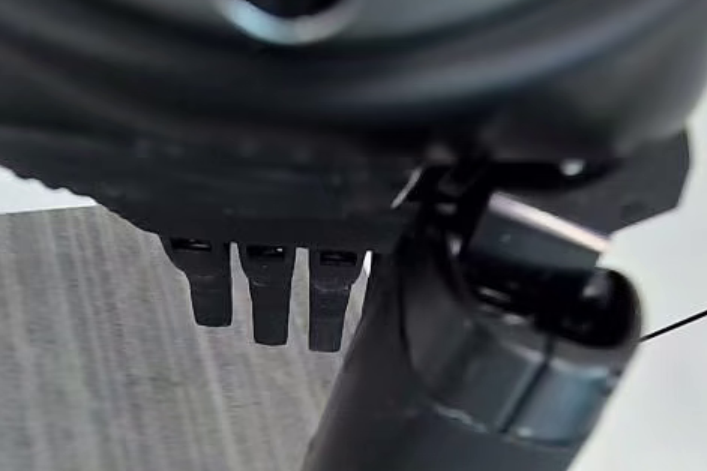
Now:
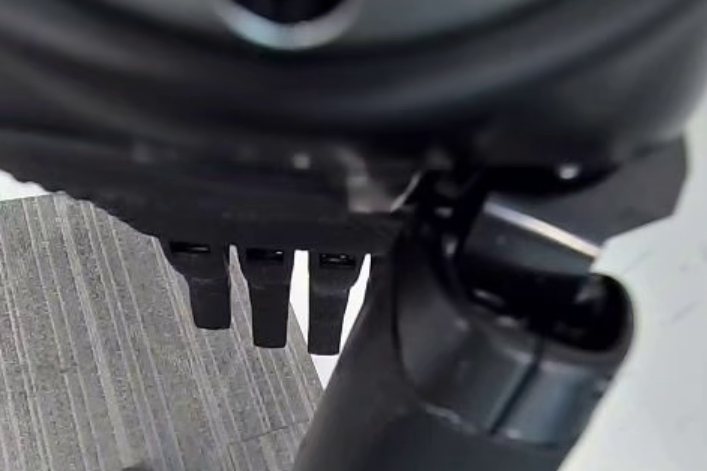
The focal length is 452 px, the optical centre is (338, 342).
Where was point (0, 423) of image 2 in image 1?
[120, 436]
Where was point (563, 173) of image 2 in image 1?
on the gripper
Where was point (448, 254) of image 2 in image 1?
on the gripper
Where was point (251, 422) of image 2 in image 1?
hidden
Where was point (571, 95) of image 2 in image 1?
on the gripper
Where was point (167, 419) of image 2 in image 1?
[283, 432]
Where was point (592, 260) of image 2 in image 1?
on the gripper
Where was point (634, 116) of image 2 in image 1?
on the gripper
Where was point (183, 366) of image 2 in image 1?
[294, 379]
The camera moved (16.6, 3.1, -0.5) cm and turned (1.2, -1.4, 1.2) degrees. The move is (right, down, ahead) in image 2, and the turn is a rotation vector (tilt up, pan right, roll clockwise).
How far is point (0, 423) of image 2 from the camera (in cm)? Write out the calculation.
Same point in image 1: (120, 436)
Lens distortion: small
With the camera's turn undone = (120, 436) rotated by (-1.2, 1.4, -1.2) degrees = (135, 449)
Disparity in x = 135 - 0 = 135 px
Pixels from centre = 135 - 338 = -203 px
Depth = (focal length * move right - pixels from centre * move ahead) / disparity = (452 * 16.6 - (-203) * (-0.5)) / 135 = (7503.2 - 101.5) / 135 = 7401.7 / 135 = 54.8 cm
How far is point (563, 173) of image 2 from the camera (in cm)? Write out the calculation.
Same point in image 1: it moves with the camera, so can't triangulate
Depth ≈ 5.3 cm
